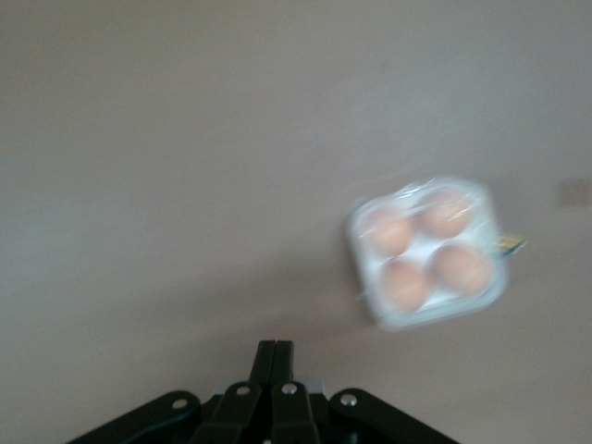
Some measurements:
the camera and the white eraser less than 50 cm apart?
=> I don't see the white eraser anywhere in the frame.
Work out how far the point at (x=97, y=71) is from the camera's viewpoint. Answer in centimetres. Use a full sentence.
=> The z-distance from the camera to the point at (x=97, y=71) is 33.3 cm.
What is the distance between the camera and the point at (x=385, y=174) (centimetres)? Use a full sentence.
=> The point at (x=385, y=174) lies at roughly 31.9 cm from the camera.
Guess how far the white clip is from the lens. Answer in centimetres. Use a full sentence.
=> I can't tell, because I don't see any white clip.
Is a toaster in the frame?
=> No.
